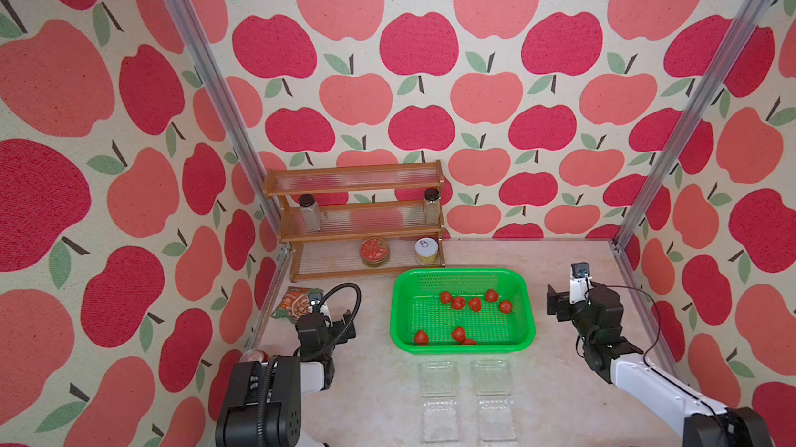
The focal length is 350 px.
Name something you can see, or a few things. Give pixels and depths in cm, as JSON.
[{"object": "spice jar on shelf", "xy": [432, 201], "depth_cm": 100.2}, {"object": "left spice jar", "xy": [308, 204], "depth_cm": 98.3}, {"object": "red gold round tin", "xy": [374, 251], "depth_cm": 113.8}, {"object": "wooden shelf rack", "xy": [337, 221], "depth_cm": 116.8}]
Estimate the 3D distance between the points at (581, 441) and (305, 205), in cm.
93.4
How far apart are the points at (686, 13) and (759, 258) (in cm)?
55.8
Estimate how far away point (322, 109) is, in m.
0.924
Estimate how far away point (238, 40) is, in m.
0.794
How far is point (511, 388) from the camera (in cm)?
89.7
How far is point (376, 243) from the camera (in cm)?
115.4
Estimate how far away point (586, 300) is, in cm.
69.6
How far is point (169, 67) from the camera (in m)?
0.725
